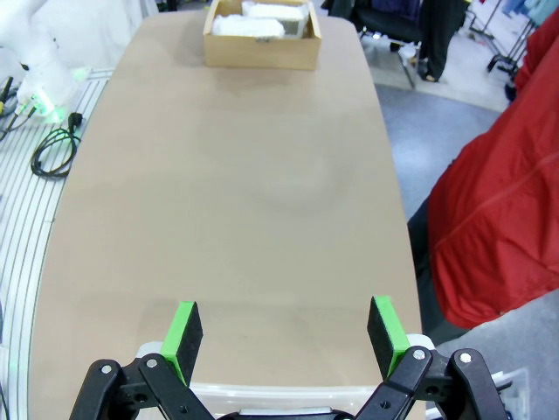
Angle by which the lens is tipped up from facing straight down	28°
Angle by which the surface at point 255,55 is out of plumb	1°
